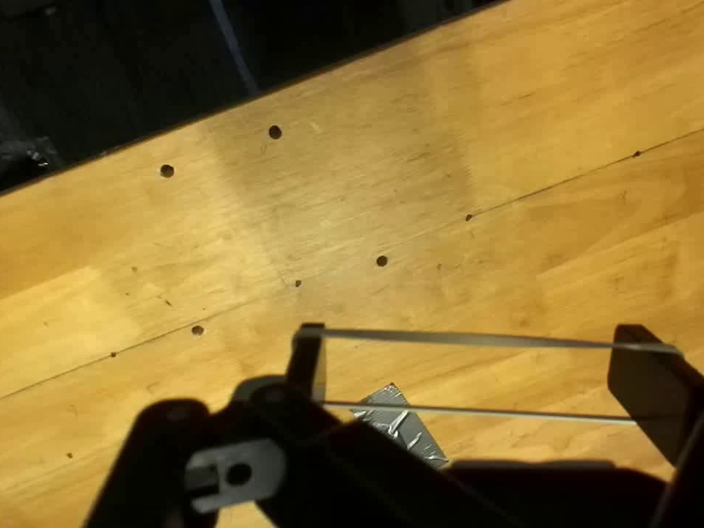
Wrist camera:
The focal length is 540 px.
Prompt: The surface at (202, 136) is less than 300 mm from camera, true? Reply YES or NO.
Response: NO.

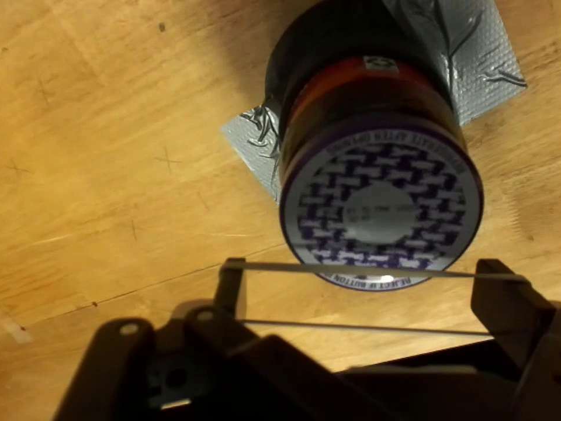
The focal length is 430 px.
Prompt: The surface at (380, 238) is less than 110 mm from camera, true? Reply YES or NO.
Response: NO.

